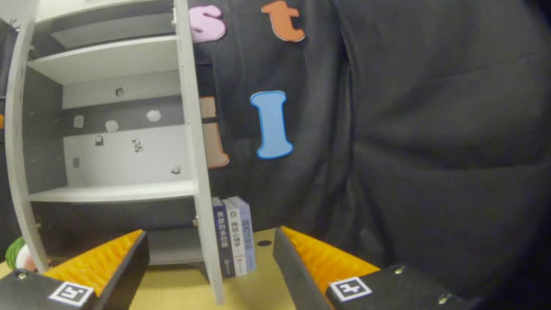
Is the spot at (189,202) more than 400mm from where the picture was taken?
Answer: Yep
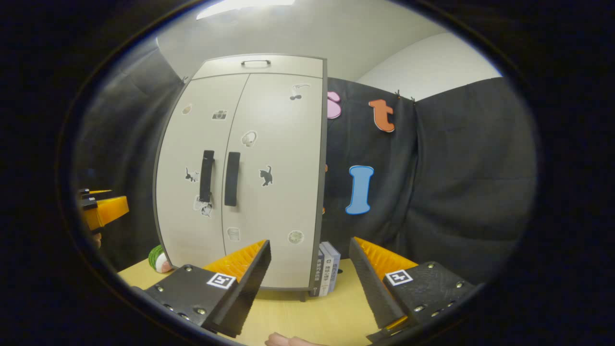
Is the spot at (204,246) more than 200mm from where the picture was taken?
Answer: Yep
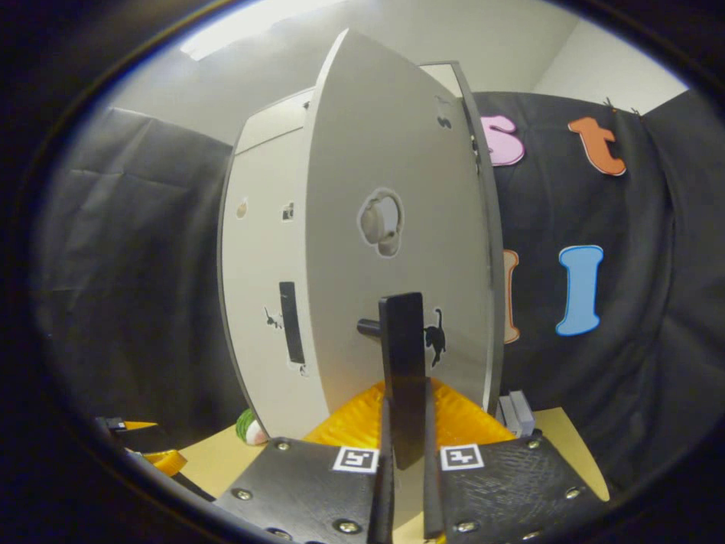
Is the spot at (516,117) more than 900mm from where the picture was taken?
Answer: Nope
